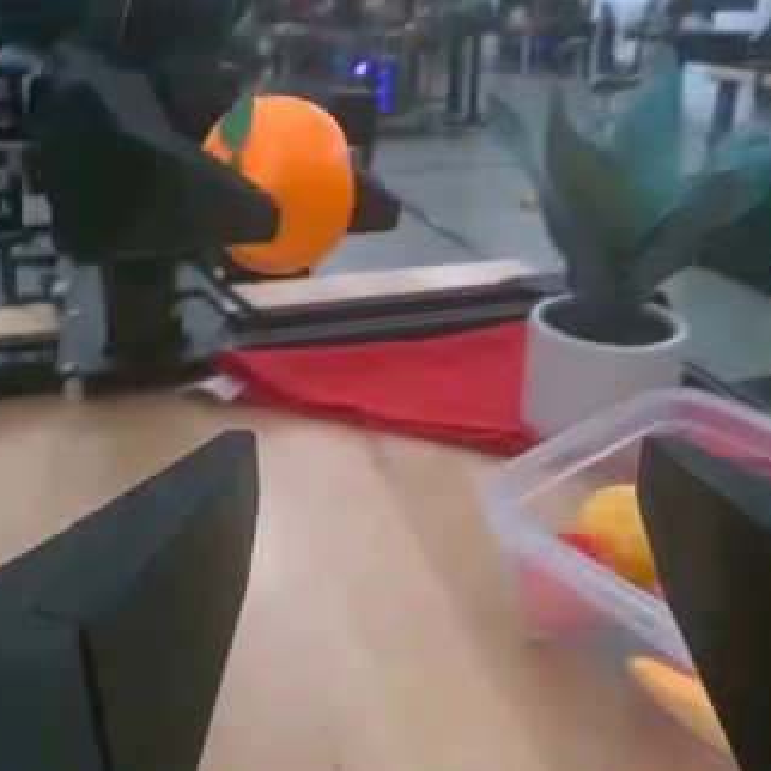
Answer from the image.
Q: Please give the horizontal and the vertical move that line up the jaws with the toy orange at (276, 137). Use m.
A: left by 0.043 metres / up by 0.031 metres
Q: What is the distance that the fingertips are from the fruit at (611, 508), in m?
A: 0.276 metres
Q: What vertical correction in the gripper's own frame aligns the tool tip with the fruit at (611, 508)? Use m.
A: down by 0.144 metres
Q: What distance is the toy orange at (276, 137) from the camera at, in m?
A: 0.236 metres
